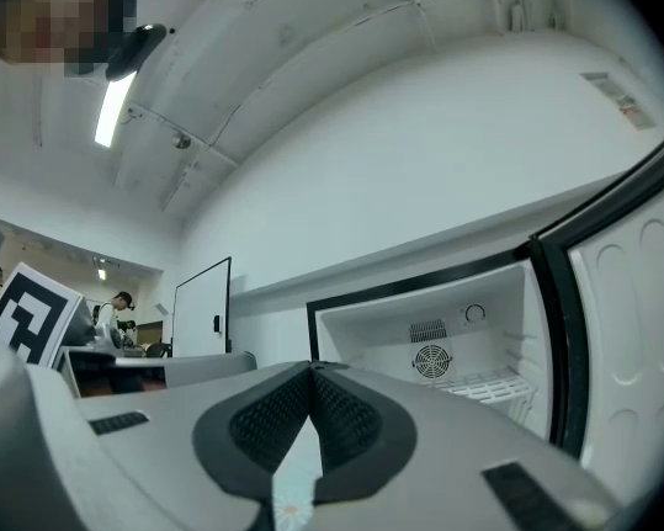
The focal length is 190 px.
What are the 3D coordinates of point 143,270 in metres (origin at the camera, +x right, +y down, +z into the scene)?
(-2.749, 0.059, 1.929)

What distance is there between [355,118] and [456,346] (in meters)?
1.329

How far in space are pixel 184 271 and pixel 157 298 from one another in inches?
33.25

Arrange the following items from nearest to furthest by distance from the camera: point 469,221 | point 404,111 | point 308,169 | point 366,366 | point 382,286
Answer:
point 382,286 → point 366,366 → point 469,221 → point 404,111 → point 308,169

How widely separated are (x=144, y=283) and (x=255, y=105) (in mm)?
3185

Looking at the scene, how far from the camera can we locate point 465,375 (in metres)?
0.338

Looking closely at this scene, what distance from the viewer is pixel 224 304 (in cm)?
102.8

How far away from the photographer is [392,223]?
77.0cm

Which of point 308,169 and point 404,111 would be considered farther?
point 308,169

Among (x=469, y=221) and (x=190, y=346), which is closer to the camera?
(x=469, y=221)

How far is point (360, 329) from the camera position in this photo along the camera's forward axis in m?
0.469

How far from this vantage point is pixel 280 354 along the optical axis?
1.058 m

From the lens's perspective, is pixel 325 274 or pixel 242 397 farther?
pixel 325 274

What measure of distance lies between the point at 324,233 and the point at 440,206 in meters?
0.544

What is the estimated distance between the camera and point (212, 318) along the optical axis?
42.25 inches

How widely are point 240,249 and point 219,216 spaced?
0.722 meters

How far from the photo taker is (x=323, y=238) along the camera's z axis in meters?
0.942

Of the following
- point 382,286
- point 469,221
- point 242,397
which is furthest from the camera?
point 469,221

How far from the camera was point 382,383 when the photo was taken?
0.251 feet

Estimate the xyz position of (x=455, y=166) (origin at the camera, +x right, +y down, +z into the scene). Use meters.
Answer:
(0.522, -0.408, 0.667)

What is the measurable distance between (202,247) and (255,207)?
37.19 inches

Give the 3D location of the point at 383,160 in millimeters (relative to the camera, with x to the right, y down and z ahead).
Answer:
(268, -523, 862)

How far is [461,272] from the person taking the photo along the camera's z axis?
0.790ft
